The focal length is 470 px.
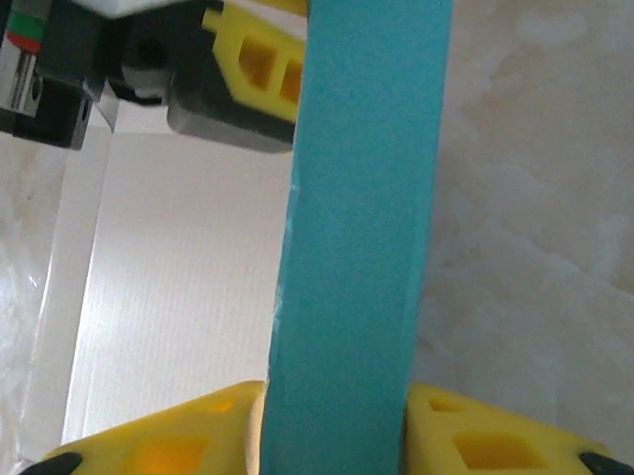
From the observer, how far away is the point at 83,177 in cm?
28.7

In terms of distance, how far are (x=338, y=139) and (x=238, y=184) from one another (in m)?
0.164

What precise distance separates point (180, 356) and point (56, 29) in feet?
0.604

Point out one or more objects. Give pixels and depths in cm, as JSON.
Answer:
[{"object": "upright teal wall", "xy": [365, 178], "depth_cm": 8.3}]

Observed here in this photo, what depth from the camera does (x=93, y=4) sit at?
0.089 meters

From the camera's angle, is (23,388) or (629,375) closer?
(629,375)

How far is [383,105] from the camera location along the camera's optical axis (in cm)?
8.3

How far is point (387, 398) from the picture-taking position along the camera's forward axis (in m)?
0.080

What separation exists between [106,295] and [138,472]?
22.0 cm

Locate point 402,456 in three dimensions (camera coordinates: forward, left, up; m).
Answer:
(0.083, -0.015, -0.039)

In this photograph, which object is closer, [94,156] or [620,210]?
[620,210]

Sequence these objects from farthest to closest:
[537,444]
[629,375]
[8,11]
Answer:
[629,375] > [8,11] > [537,444]

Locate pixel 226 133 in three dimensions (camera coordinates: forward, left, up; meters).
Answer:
(0.122, 0.023, 0.027)

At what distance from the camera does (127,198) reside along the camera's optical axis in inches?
10.64

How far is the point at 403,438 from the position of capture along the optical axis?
0.265 ft

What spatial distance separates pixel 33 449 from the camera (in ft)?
0.906

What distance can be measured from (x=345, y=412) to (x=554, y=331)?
0.128 m

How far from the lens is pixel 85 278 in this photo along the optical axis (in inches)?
10.88
